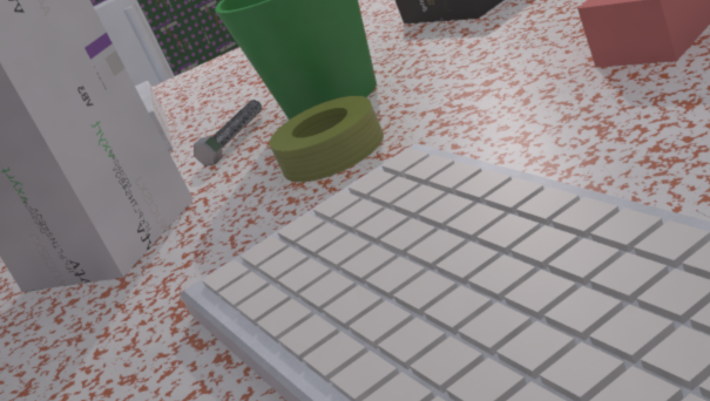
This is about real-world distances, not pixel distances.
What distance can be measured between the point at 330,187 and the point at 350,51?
112 millimetres

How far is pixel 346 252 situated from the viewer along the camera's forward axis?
14.27 inches

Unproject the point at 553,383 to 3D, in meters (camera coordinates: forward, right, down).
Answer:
(0.253, 0.053, 0.049)

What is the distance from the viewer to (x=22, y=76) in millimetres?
429

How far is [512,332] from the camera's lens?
0.28m

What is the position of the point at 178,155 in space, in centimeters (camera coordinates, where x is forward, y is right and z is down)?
(60.6, -11.3, -2.9)

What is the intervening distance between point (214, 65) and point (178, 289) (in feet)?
1.26

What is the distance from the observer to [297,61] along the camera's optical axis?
53.6 cm

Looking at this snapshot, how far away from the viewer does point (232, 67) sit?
75.1 cm

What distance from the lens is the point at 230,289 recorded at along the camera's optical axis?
37.3cm

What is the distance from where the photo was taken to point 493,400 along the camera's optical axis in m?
0.26

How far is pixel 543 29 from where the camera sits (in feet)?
1.79

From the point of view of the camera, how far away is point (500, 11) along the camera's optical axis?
0.61 m

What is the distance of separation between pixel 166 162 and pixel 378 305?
225mm

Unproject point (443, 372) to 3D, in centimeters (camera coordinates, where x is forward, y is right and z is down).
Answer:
(27.5, 2.5, 5.0)
